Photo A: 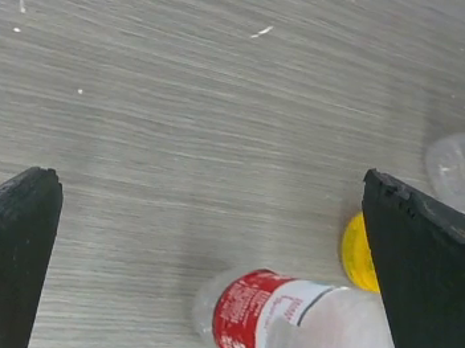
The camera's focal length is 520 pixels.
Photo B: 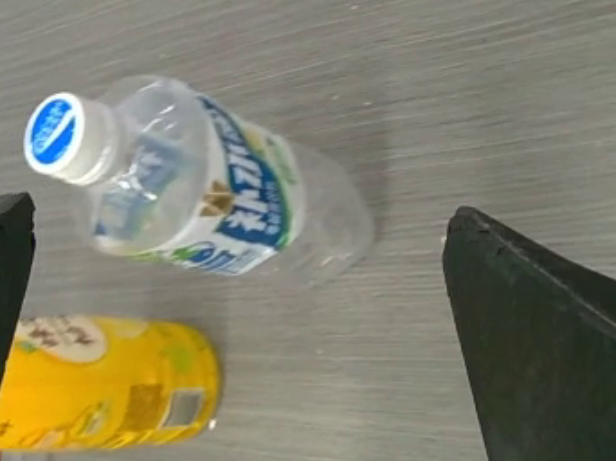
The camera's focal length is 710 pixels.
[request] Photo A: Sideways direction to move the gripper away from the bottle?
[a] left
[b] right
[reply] [a]
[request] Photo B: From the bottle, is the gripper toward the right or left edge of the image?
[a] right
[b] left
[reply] [a]
